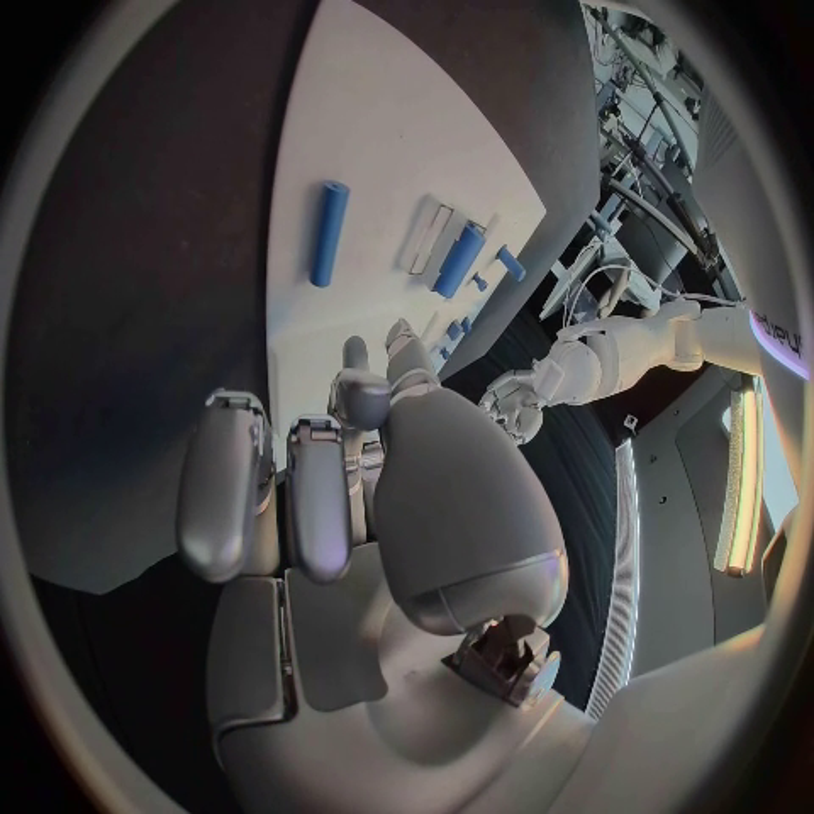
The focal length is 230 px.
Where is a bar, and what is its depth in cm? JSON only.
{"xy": [326, 231], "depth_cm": 10.5}
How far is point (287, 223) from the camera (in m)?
0.098
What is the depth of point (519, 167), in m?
0.168
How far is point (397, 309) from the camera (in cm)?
23.2
